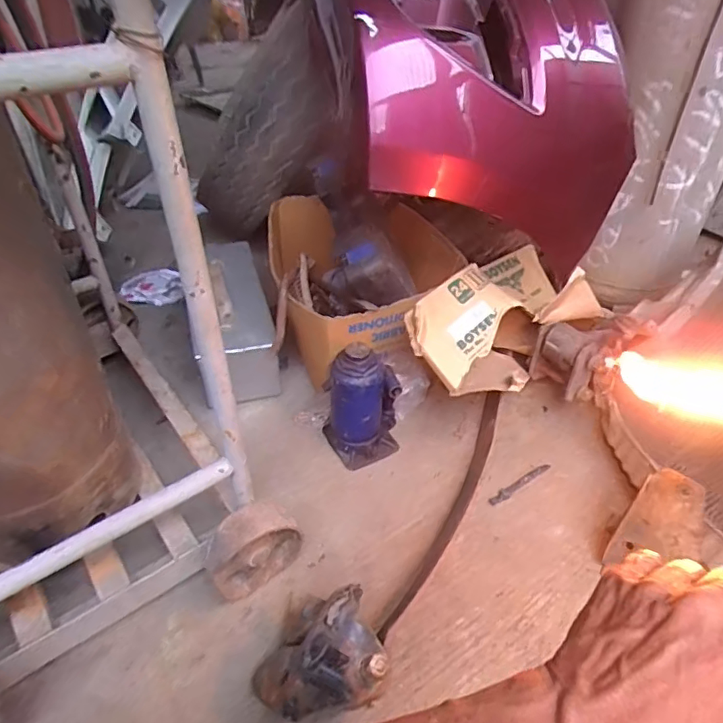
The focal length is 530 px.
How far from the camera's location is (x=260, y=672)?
2.304ft

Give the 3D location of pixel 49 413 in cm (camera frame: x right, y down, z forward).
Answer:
(-35.1, 5.8, 60.0)

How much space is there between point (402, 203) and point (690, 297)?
2.226 ft

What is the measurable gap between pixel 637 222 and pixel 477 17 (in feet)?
1.811

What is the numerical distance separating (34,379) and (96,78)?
13.13 inches

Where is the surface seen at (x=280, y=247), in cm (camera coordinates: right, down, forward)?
(-21.3, -30.0, 140.5)

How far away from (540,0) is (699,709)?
952 mm

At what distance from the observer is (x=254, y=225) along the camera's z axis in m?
1.483

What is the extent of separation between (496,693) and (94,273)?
3.570 feet

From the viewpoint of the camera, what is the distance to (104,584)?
0.743 meters

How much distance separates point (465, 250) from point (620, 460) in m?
0.571

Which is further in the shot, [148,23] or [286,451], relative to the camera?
[286,451]

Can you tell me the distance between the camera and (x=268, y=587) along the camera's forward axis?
0.812 meters

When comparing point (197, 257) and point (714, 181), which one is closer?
point (197, 257)

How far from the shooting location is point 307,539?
85.7 cm

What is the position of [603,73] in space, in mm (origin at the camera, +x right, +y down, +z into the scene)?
(384, -457, 846)

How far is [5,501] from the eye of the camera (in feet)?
2.069

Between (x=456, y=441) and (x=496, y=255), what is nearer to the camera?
(x=456, y=441)

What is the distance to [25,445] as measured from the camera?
59.5 centimetres

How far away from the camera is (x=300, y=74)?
1.148m

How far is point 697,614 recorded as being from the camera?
22.9cm

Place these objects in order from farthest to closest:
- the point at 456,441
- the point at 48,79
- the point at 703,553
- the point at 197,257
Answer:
the point at 456,441 > the point at 703,553 > the point at 197,257 > the point at 48,79

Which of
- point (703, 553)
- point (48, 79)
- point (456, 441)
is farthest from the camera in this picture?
point (456, 441)
